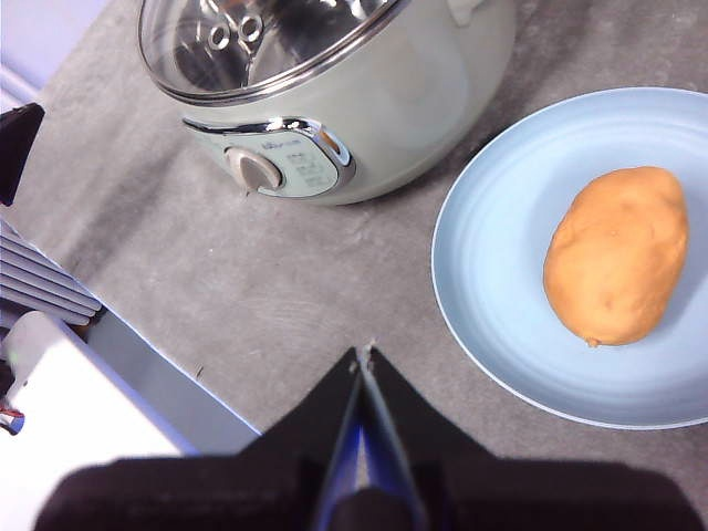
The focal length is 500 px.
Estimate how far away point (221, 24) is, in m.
0.392
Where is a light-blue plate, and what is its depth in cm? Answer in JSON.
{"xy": [507, 201], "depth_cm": 33.0}
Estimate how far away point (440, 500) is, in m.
0.060
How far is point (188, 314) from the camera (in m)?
0.414
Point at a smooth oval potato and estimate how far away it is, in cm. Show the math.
Pixel: (615, 257)
Opposite edges: (581, 336), (655, 167)
Apparent span = √((655 - 581)² + (336 - 167)²) = 184 px
Physical span ≈ 9.2 cm
Distance = focal length × physical span / apparent span = 500 × 9.2 / 184 = 25.0 cm
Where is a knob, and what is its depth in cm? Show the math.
Pixel: (254, 172)
Opposite edges: (229, 148), (270, 188)
Apparent span = √((270 - 229)² + (188 - 148)²) = 57 px
Physical span ≈ 3.7 cm
Distance = focal length × physical span / apparent span = 500 × 3.7 / 57 = 32.5 cm
